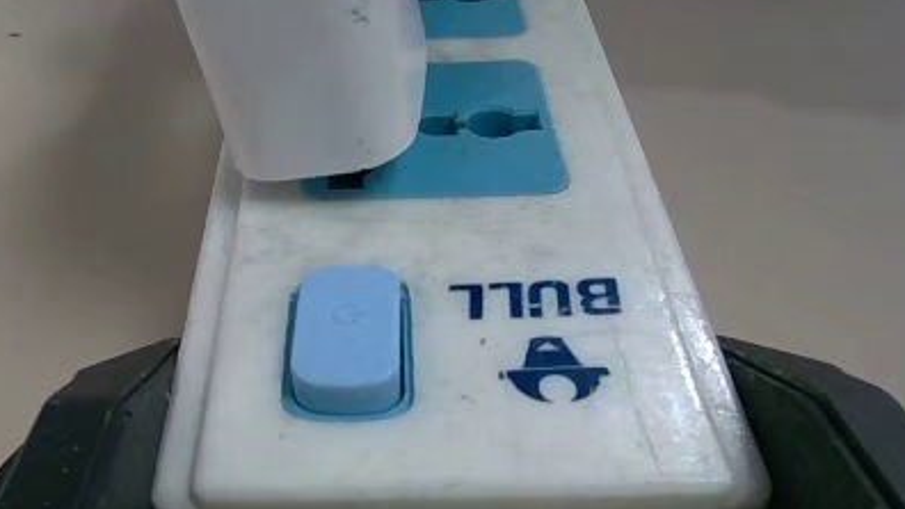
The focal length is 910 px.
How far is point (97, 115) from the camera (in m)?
0.178
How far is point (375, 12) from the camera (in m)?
0.092
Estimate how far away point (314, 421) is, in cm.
8.4
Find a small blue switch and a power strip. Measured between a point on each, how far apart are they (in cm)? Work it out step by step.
Small blue switch: pixel (343, 359), depth ≈ 8.5 cm
Power strip: pixel (563, 459), depth ≈ 8.0 cm
Difference in the image plane ≈ 2.1 cm
Depth difference = 8.5 − 8.0 = 0.5 cm
Total distance = √(difference in the image plane² + depth difference²) = √(2.1² + 0.5²) = 2.2 cm
